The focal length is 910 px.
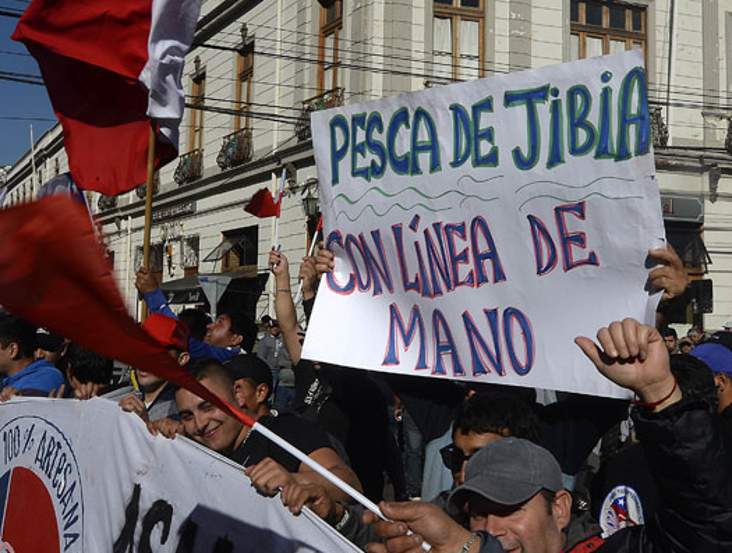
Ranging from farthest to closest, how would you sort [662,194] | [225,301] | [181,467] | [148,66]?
[225,301], [662,194], [148,66], [181,467]

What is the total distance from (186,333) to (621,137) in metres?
2.96

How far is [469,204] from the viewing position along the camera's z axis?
3580mm

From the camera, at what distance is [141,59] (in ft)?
16.6

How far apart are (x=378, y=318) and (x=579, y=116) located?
4.20 feet

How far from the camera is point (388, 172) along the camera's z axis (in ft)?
12.9

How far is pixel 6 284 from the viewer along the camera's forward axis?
57.4 inches

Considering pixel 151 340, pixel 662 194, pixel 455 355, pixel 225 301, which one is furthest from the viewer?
pixel 225 301

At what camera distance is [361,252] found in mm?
4025

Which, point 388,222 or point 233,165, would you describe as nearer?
point 388,222

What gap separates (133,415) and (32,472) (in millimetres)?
703

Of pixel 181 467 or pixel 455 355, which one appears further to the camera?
pixel 455 355

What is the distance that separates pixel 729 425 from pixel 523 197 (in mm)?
1413

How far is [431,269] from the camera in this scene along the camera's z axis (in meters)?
3.68

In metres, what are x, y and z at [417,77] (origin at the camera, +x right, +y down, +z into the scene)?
(0.97, -3.76, 17.09)

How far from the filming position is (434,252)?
3.68 metres

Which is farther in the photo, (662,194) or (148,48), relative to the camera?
(662,194)

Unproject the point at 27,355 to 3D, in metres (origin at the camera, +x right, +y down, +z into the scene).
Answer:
(-1.89, 0.44, 5.33)

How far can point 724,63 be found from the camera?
1864cm

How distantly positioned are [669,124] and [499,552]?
18.0 m

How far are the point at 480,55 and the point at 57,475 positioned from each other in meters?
15.3

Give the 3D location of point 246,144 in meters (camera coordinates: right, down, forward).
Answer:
(-2.85, -3.17, 22.01)

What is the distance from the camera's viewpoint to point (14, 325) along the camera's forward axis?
5241mm
